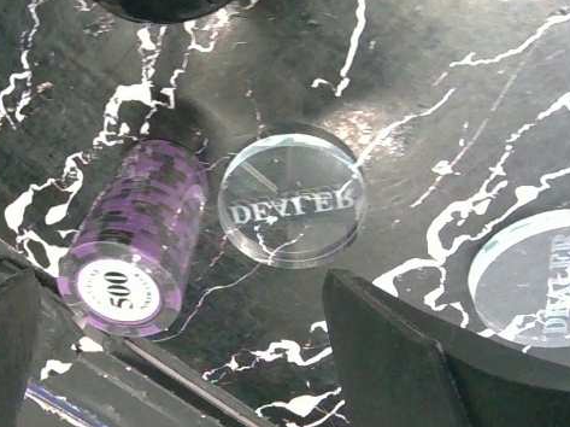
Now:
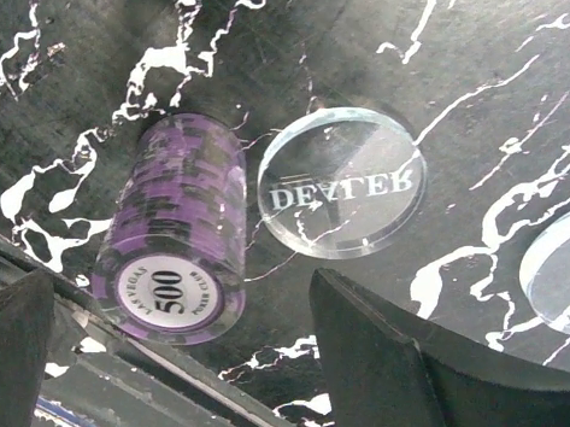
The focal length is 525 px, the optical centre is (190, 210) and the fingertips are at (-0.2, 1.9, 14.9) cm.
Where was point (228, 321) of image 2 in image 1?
[169, 316]
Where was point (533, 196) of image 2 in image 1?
[469, 213]
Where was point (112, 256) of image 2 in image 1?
[71, 259]
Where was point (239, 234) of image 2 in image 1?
[182, 243]
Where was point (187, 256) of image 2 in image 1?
[129, 260]
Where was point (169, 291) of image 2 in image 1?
[119, 289]
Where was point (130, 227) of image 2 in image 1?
[88, 235]
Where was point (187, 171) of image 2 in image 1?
[140, 190]
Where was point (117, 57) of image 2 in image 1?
[94, 93]
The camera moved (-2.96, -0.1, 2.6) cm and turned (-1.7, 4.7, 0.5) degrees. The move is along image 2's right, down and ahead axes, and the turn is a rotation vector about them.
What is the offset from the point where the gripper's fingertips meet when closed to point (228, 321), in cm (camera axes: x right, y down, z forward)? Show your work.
Same point in image 1: (169, 316)
Lens distortion: small
With the camera's turn undone = (169, 316) rotated by (1.7, -4.7, -0.5) degrees = (127, 301)
Disparity in x = 127 − 228 = -101 px
Pixels from centre = 127 − 190 = -63 px
Depth = (focal length × move right − pixels from centre × move ahead) / disparity = (525 × (-2.96) − (-63) × 2.6) / (-101) = (-1554 − (-163.8)) / (-101) = -1390.2 / (-101) = 13.8 cm
Right of the camera = (x − centre x) × depth / focal length = (228 − 190) × 13.8 / 525 = 1.0 cm
Down from the camera = (y − centre y) × depth / focal length = (321 − 210) × 13.8 / 525 = 2.9 cm
Offset = (right, down, depth) − fingertips = (1.0, 2.9, 13.8) − (-0.2, 1.9, 14.9) = (1.2, 1.0, -1.1) cm
Between the fingers? yes
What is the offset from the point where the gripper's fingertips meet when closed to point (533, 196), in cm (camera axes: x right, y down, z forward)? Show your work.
Same point in image 1: (469, 213)
Lens distortion: small
With the camera's turn undone = (469, 213) rotated by (1.7, -4.7, -0.5) degrees = (416, 195)
Disparity in x = 416 − 533 = -117 px
Pixels from centre = 416 − 190 = 226 px
Depth = (focal length × move right − pixels from centre × move ahead) / disparity = (525 × (-2.96) − 226 × 2.6) / (-117) = (-1554 − 587.6) / (-117) = -2141.6 / (-117) = 18.3 cm
Right of the camera = (x − centre x) × depth / focal length = (533 − 190) × 18.3 / 525 = 12.0 cm
Down from the camera = (y − centre y) × depth / focal length = (196 − 210) × 18.3 / 525 = -0.5 cm
Offset = (right, down, depth) − fingertips = (12.0, -0.5, 18.3) − (-0.2, 1.9, 14.9) = (12.2, -2.4, 3.4) cm
Between the fingers? no
